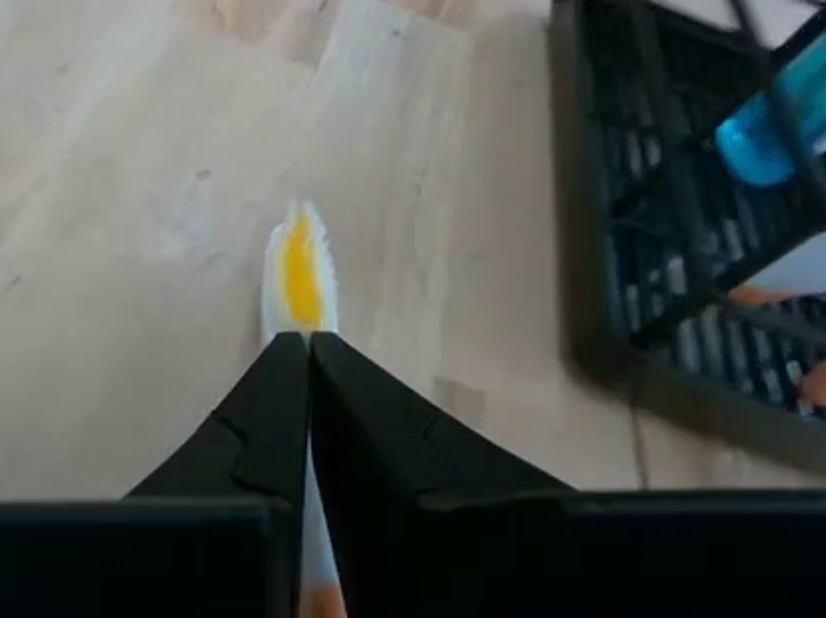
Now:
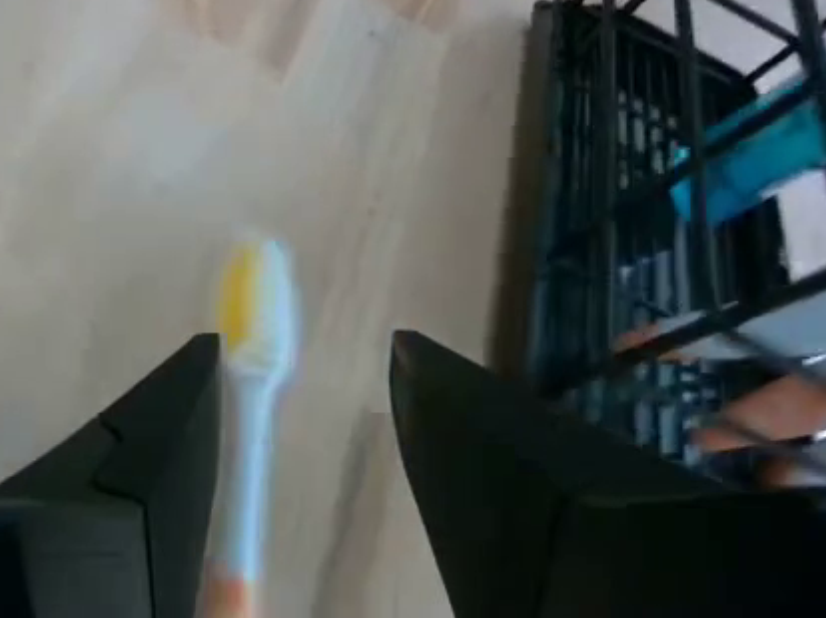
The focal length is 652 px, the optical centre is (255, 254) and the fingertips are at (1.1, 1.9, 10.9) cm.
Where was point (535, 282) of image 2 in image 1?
[602, 235]
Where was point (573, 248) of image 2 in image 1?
[636, 202]
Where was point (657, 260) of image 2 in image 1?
[723, 218]
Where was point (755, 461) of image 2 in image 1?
out of view
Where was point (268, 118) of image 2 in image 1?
[301, 109]
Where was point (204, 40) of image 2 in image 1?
[232, 44]
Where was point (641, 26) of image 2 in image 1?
[658, 9]
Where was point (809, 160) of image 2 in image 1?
out of view
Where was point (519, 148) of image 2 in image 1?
[558, 124]
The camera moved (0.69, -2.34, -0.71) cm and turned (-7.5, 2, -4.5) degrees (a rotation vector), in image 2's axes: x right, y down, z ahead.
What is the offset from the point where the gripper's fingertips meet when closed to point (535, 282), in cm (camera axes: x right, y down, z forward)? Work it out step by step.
In image 1: (602, 235)
Lens distortion: small
Corrected for the turn = (602, 235) rotated by (7.5, -2, 4.5) degrees = (580, 176)
Shift in y = 176 - 282 = -106 px
Pixels from centre = 176 - 254 = -78 px
Depth = (focal length × move down - pixels from centre × move ahead) / shift = (652 × (-2.34) - (-78) × (-0.71)) / (-106) = (-1525.68 - 55.38) / (-106) = -1581.06 / (-106) = 14.9 cm
Right of the camera = (x - centre x) × depth / focal length = (535 - 255) × 14.9 / 652 = 6.4 cm
Down from the camera = (y - centre y) × depth / focal length = (282 - 254) × 14.9 / 652 = 0.6 cm
Offset = (right, down, depth) - fingertips = (6.4, 0.6, 14.9) - (1.1, 1.9, 10.9) = (5.3, -1.3, 4.0) cm
Between the fingers? no
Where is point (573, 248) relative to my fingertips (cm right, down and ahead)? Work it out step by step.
In image 1: (636, 202)
Lens distortion: small
Corrected for the turn = (636, 202) rotated by (7.5, -2, 4.5) degrees = (618, 146)
Shift in y = 146 - 248 = -102 px
Pixels from centre = 146 - 254 = -108 px
Depth = (focal length × move down - pixels from centre × move ahead) / shift = (652 × (-2.34) - (-108) × (-0.71)) / (-102) = (-1525.68 - 76.68) / (-102) = -1602.36 / (-102) = 15.7 cm
Right of the camera = (x - centre x) × depth / focal length = (573 - 255) × 15.7 / 652 = 7.7 cm
Down from the camera = (y - centre y) × depth / focal length = (248 - 254) × 15.7 / 652 = -0.1 cm
Offset = (right, down, depth) - fingertips = (7.7, -0.1, 15.7) - (1.1, 1.9, 10.9) = (6.6, -2.0, 4.8) cm
Between the fingers? no
